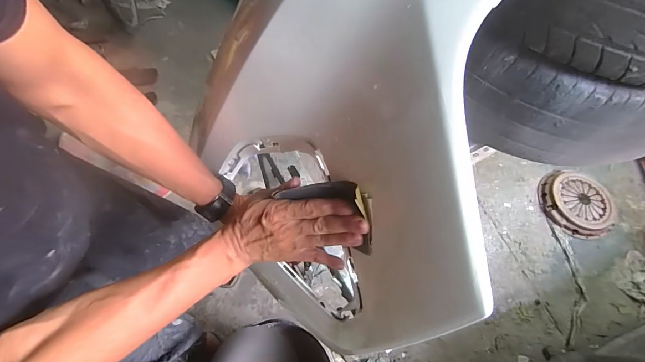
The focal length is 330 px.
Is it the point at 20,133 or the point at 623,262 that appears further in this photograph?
the point at 623,262

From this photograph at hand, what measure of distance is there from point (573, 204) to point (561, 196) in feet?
0.16

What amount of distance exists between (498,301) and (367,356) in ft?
1.65

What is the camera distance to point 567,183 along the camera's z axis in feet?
4.42

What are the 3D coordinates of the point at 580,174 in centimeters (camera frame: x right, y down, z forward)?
(108.0, -2.9, 137.0)

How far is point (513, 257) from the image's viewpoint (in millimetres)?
1229

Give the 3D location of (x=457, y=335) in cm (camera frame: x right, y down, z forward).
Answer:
(47.0, 53.7, 113.4)

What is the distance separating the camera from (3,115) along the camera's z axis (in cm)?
28.2

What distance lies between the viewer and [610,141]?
45.8 cm

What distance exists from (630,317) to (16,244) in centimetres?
162.6

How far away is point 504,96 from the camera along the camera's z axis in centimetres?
45.2

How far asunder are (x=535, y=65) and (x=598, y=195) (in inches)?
49.62

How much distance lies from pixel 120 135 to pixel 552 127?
0.54 metres

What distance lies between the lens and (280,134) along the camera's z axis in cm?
38.1

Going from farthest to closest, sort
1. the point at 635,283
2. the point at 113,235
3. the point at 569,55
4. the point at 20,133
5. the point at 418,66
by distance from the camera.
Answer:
1. the point at 635,283
2. the point at 113,235
3. the point at 569,55
4. the point at 20,133
5. the point at 418,66

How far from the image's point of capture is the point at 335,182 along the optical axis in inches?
13.49

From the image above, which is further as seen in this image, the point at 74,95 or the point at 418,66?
the point at 74,95

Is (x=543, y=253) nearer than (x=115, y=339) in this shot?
No

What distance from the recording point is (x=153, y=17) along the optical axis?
1.91 metres

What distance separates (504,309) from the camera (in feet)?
3.77

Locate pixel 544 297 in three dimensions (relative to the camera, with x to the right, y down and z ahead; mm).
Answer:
(793, 416, 1166)

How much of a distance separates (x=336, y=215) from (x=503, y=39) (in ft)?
0.99

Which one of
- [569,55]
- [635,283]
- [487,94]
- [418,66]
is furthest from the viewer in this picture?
[635,283]
